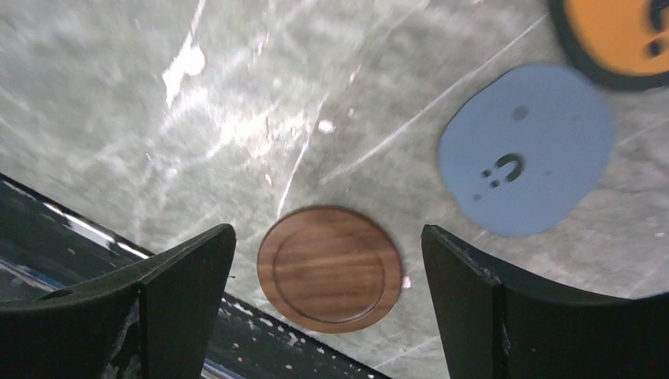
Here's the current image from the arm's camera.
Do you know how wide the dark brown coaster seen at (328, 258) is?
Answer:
8.9 cm.
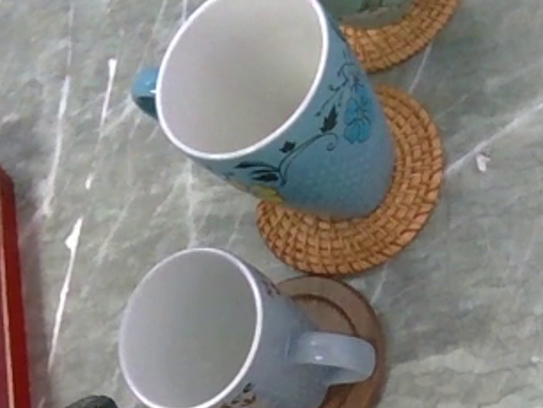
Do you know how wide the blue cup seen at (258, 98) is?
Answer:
7.0 cm.
